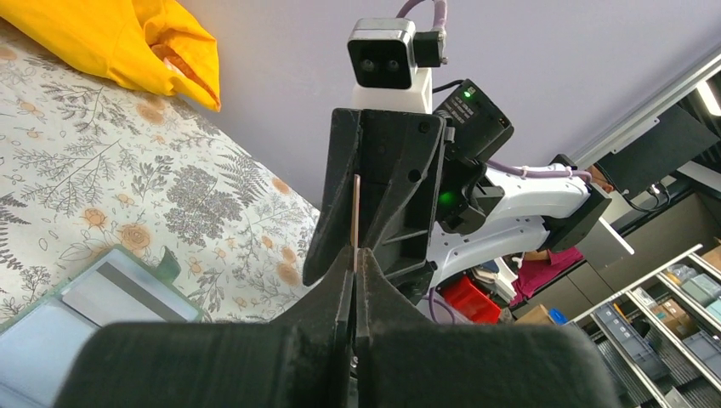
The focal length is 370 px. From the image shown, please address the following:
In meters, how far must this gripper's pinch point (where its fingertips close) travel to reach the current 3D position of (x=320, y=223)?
0.07

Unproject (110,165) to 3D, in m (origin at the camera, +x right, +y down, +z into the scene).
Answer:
(-0.280, -0.047, 0.402)

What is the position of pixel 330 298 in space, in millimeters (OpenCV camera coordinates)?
(-8, 22, 90)

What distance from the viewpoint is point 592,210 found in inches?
19.10

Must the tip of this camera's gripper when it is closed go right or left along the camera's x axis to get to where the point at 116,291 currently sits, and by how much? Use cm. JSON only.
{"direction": "left", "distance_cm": 20.1}

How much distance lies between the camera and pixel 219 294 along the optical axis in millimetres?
396

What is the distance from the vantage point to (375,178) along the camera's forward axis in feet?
0.82

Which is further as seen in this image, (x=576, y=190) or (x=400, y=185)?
(x=576, y=190)

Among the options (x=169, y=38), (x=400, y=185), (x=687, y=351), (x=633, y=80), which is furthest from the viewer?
(x=687, y=351)

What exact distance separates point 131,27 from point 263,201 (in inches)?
12.13

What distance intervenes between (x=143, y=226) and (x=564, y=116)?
2.453 ft

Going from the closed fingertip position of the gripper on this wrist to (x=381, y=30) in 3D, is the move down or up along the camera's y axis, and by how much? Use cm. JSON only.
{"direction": "up", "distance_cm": 13.3}

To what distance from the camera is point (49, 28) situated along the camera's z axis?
41.8cm

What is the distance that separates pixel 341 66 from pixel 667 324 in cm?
411.7

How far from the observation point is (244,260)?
463 millimetres

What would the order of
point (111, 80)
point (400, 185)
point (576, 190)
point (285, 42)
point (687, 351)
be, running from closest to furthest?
point (400, 185), point (576, 190), point (111, 80), point (285, 42), point (687, 351)

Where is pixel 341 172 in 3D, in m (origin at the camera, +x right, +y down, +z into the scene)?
(-0.014, -0.023, 0.236)

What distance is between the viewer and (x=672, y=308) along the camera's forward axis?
3365 millimetres

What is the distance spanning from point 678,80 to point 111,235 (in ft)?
3.13

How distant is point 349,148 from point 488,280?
2.553 ft

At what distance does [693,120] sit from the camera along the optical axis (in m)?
0.82

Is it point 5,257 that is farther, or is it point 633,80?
point 633,80

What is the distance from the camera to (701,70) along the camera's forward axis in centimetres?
67.9

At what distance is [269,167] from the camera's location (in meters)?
0.75

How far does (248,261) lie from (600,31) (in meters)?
0.71

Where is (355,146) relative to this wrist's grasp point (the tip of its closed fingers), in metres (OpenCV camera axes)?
(-0.002, -0.059, 0.091)

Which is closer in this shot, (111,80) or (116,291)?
(116,291)
